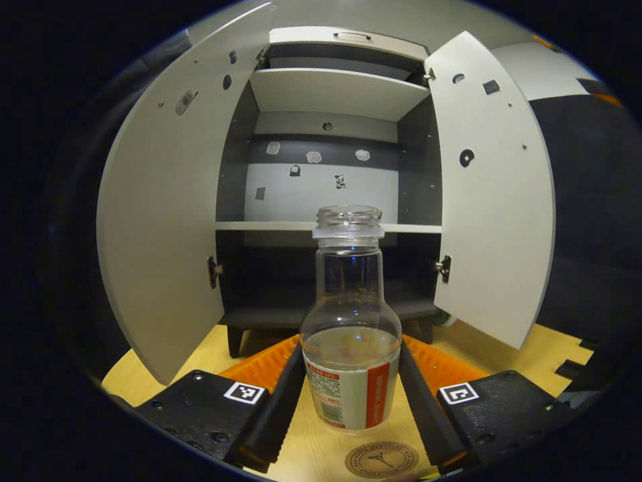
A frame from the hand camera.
Depth of the surface at (529, 293) from the viewer, in inches? Format: JSON
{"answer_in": 6.8}
What is the depth value of the surface at (498, 195), in inches? Format: JSON
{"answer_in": 9.4}
Depth to the surface at (420, 258), please. Answer in inches. Format: JSON
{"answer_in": 19.2}
Estimate the real-world distance between the surface at (521, 302) and the surface at (385, 150). Answer in inches. Format: JSON
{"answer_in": 25.0}
Say which is more distant from the camera: the surface at (521, 302) or the surface at (385, 150). Format: JSON
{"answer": "surface at (385, 150)"}
